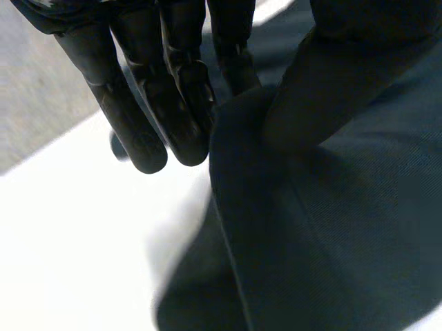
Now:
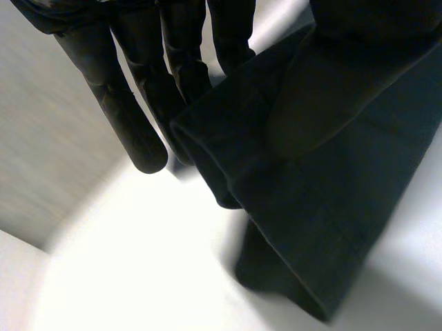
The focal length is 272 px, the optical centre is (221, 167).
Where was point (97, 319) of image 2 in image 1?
out of view
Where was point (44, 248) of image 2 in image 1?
out of view
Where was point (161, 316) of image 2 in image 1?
out of view
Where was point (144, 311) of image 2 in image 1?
out of view
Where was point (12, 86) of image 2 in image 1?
out of view
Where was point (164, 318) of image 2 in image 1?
out of view
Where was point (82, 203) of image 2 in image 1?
out of view
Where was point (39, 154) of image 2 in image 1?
out of view
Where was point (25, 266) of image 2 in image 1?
out of view
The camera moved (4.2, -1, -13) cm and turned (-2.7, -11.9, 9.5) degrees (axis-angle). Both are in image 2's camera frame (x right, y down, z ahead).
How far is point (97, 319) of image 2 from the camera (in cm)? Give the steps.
Same point in image 1: out of view, so can't triangulate
Estimated depth ~ 31.6 cm
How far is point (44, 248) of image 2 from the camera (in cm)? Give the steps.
Same point in image 1: out of view, so can't triangulate
Estimated depth ~ 65.9 cm
